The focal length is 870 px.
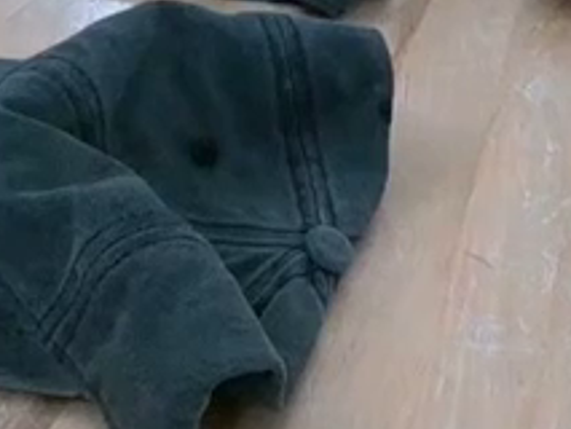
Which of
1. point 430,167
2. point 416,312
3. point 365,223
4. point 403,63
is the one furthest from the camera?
point 403,63

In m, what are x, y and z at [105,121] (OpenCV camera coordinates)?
(-0.053, -0.027, 0.289)

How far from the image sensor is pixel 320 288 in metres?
0.270

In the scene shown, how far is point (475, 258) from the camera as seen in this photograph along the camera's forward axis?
0.963 ft

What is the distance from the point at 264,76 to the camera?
0.319 meters

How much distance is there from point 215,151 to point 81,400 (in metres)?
0.108

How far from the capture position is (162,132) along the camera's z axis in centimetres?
31.3

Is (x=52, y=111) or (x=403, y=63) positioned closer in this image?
(x=52, y=111)

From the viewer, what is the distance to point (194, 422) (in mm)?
213

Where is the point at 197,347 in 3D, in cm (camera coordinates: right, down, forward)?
(-2.0, 3.2, 21.3)

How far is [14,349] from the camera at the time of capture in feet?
0.831

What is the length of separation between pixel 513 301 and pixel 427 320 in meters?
0.030

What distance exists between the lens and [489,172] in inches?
13.20

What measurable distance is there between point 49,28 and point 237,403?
25.8 centimetres

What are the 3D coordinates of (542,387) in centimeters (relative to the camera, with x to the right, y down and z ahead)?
(7.4, 5.0, 24.3)

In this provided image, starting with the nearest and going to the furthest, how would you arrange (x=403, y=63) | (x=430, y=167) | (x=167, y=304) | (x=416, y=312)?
(x=167, y=304)
(x=416, y=312)
(x=430, y=167)
(x=403, y=63)

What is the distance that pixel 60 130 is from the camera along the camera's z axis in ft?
0.902

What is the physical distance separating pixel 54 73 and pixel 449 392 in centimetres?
15.1

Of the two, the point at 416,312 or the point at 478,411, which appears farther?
the point at 416,312

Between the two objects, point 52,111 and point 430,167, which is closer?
point 52,111

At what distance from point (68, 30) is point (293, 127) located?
163 millimetres

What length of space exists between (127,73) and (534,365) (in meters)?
0.158

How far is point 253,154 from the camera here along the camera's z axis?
325mm
